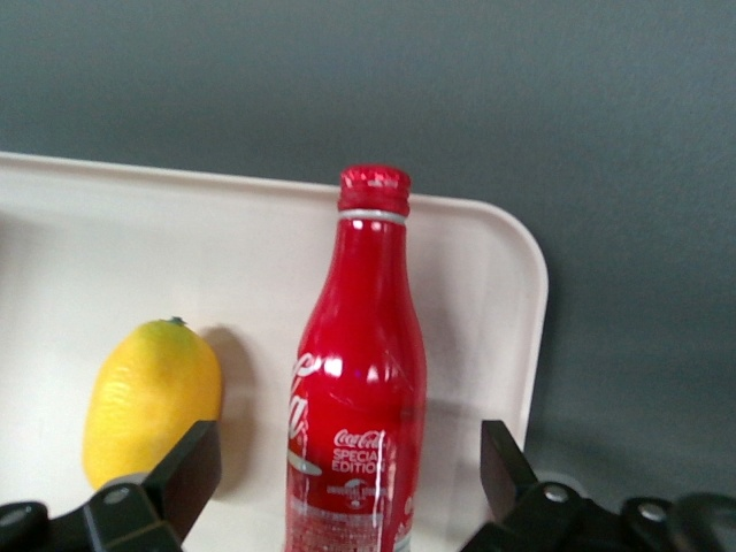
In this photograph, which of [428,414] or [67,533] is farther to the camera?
[428,414]

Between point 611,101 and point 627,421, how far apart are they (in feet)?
0.450

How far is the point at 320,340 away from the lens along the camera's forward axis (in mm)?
155

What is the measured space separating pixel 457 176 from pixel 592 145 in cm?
6.0

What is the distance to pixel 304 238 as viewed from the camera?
0.713 feet

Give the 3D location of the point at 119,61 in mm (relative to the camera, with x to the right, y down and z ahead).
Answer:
(-147, -125, 254)

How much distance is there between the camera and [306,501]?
0.153 metres

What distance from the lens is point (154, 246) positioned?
23.6cm

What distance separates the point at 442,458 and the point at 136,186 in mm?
212

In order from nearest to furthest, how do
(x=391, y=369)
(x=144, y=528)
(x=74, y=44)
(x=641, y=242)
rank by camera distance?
(x=144, y=528) < (x=391, y=369) < (x=641, y=242) < (x=74, y=44)

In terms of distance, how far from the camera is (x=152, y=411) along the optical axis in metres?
0.174

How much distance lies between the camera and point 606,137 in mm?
192

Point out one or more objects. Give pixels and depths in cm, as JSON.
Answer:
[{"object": "red bottle", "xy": [362, 380], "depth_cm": 14.7}, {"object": "tray floor", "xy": [104, 242], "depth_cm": 24.3}]

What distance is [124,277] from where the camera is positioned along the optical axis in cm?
23.8

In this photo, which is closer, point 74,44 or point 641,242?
point 641,242

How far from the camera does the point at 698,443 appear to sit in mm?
175

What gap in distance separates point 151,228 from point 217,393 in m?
0.101

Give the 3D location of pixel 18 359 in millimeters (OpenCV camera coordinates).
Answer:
(-201, 47, 249)
